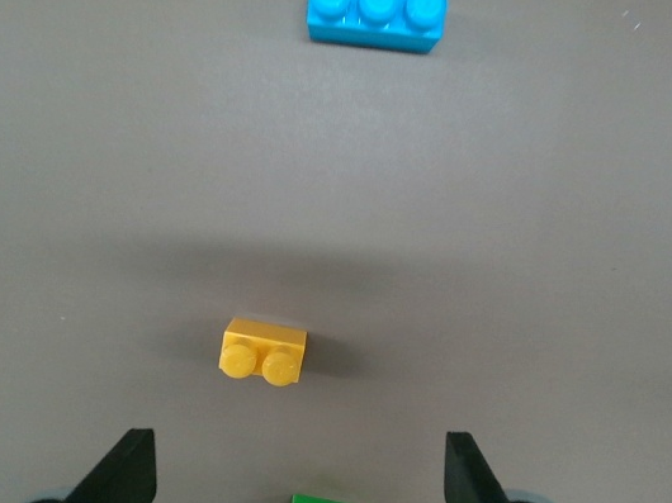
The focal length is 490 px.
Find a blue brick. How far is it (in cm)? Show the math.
Pixel: (375, 13)
Opposite edges: (309, 4), (442, 20)
Span in pixels = √((442 − 309)² + (20 − 4)²) = 134 px
Actual span ≈ 9.0 cm
Distance = focal length × actual span / span in pixels = 490 × 9.0 / 134 = 32.9 cm
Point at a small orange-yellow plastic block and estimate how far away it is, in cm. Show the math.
Pixel: (258, 349)
Opposite edges: (222, 345), (301, 360)
Span in pixels = √((301 − 222)² + (360 − 345)²) = 80 px
Actual span ≈ 6.1 cm
Distance = focal length × actual span / span in pixels = 490 × 6.1 / 80 = 37.4 cm
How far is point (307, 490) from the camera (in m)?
0.437
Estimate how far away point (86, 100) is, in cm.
37.6
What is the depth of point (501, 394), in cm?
42.6
